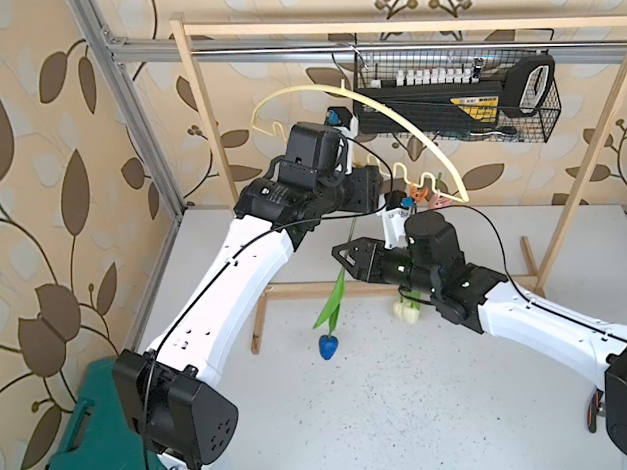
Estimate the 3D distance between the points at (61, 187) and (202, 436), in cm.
60.5
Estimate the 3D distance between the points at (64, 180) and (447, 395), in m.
0.779
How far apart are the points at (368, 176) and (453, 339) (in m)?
0.440
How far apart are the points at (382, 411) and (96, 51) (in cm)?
85.5
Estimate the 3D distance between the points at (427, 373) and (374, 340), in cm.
12.7
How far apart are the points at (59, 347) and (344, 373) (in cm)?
49.9
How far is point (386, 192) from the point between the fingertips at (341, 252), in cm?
12.9
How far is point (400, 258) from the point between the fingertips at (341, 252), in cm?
13.3
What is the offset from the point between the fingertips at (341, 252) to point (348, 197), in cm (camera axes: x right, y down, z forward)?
2.2, -7.6, -13.3
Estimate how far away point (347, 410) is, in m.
0.909
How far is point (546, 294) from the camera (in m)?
1.050
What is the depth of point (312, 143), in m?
0.577
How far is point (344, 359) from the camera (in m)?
0.974
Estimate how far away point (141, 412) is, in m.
0.475
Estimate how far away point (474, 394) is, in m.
0.927
